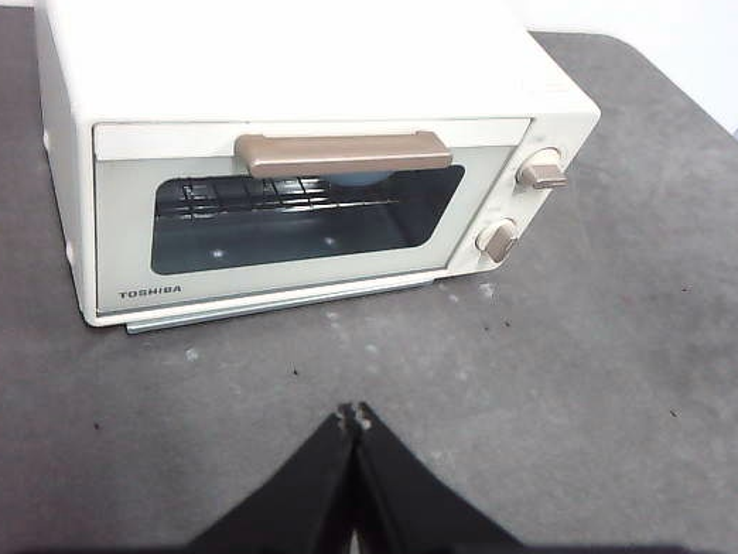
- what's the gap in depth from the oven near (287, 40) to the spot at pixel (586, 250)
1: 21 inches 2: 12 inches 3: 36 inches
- 2
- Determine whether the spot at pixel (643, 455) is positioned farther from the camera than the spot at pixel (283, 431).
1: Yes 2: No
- 1
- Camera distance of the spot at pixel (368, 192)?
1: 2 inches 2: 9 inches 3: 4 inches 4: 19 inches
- 4
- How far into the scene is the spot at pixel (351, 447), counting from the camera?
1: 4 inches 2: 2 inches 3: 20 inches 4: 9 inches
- 1
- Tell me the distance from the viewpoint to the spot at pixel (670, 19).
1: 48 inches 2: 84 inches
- 1
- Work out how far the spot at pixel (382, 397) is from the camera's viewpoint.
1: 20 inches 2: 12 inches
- 1
